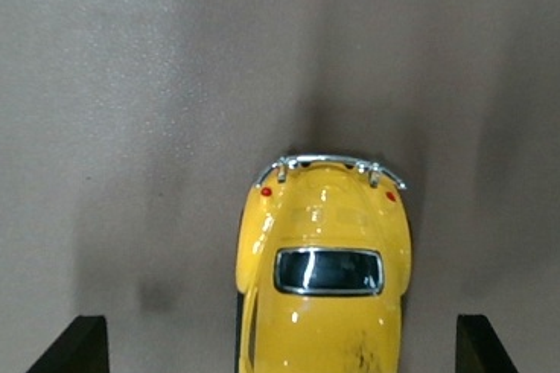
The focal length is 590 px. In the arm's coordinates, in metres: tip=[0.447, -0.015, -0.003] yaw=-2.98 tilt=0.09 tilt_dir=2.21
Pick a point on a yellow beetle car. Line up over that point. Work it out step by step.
Yellow beetle car: at (321, 318)
Where the gripper would land: (284, 327)
Error right in the picture ~ 0.010 m
Error up in the picture ~ 0.023 m
Picture right, in the arm's axes = (cos(yaw), sin(yaw)) = (cos(-2.98), sin(-2.98)) = (-0.987, -0.161)
Picture up, in the arm's axes = (-sin(yaw), cos(yaw)) = (0.161, -0.987)
Move = error right * picture right + error up * picture up = 0.010 * (-0.987, -0.161) + 0.023 * (0.161, -0.987) = (-0.006, -0.024) m
Target = tip + move = (0.447, -0.015) + (-0.006, -0.024) = (0.441, -0.039) m
Length of the move = sqrt((-0.006)**2 + (-0.024)**2) = 0.025 m
Lined up before moving (within 0.02 m)? 0.025 >= 0.02, so no
